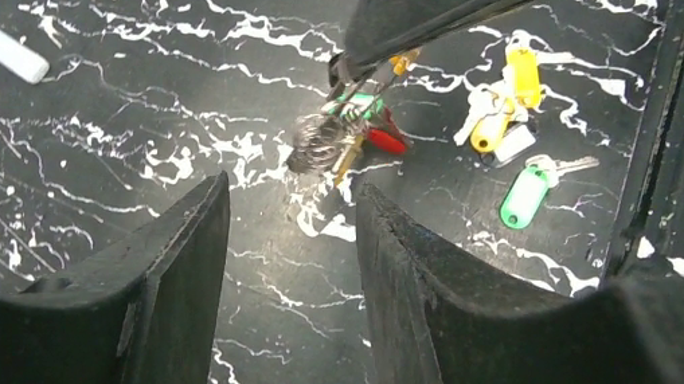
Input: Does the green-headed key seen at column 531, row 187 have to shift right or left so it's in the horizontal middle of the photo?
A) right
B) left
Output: B
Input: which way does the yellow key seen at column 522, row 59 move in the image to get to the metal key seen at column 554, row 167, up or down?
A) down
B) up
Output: A
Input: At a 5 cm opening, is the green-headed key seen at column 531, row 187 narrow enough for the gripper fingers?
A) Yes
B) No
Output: A
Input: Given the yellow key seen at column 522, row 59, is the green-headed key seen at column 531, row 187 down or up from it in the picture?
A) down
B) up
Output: A
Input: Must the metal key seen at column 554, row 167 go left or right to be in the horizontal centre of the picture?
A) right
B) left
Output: B
